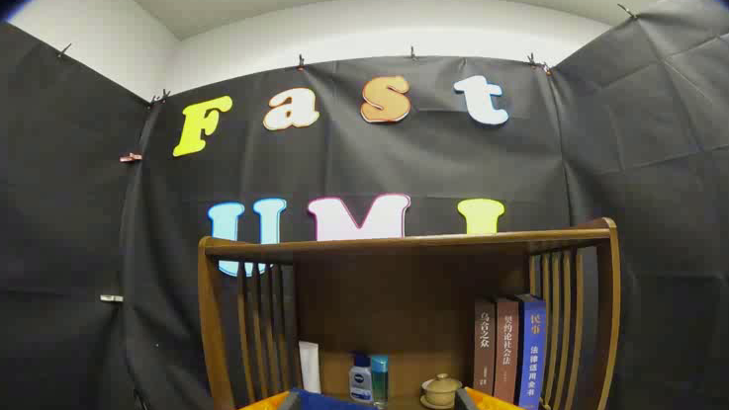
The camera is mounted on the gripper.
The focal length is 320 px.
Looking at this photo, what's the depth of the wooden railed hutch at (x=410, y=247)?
Roughly 37.4 centimeters from the viewpoint.
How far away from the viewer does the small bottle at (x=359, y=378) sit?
58.3 centimeters from the camera.
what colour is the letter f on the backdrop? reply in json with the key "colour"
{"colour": "yellow"}
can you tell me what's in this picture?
a wooden shelf holding books, toiletries and a small lidded pot stands in front of black sheeting decorated with big colourful letters.
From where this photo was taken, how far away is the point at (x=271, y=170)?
Looks like 117.8 centimeters.
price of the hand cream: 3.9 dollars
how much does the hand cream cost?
3.9 dollars
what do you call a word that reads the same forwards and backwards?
a palindrome
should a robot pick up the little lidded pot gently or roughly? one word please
gently
